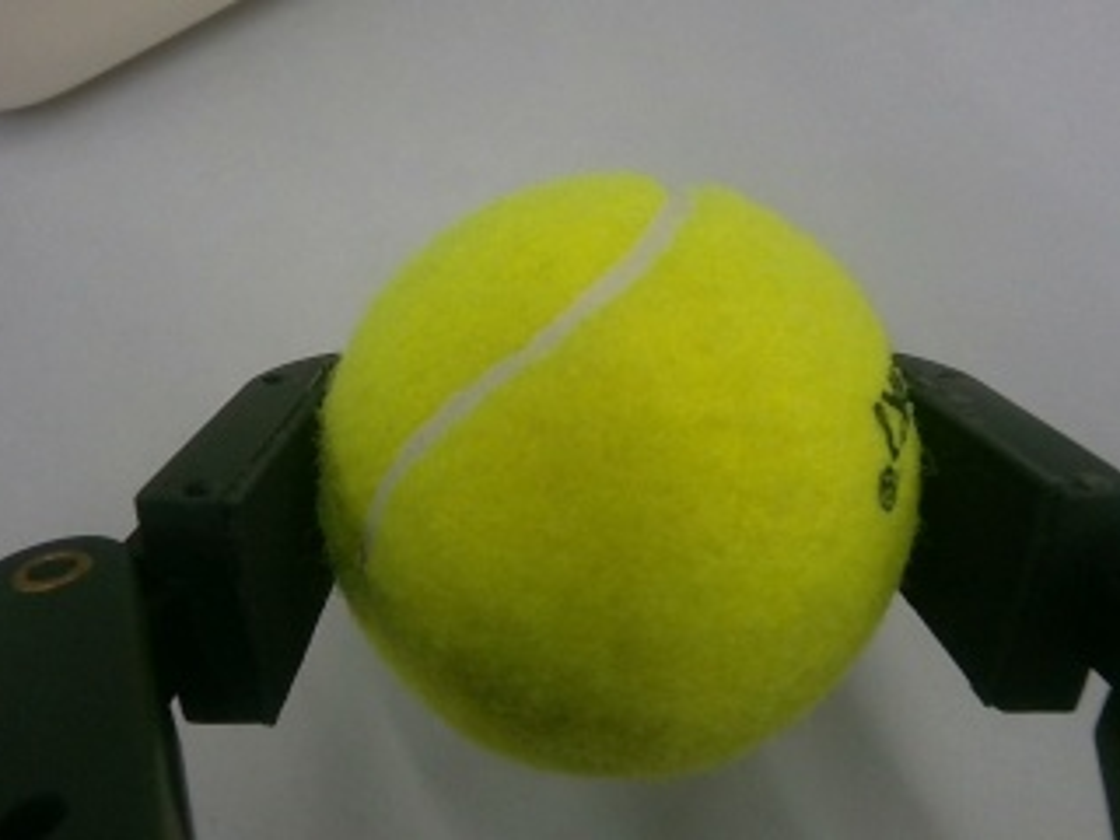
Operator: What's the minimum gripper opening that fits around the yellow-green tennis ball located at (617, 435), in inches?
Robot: Just about 2.5 in.
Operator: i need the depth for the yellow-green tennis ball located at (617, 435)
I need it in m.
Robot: It's roughly 0.068 m from the lens.
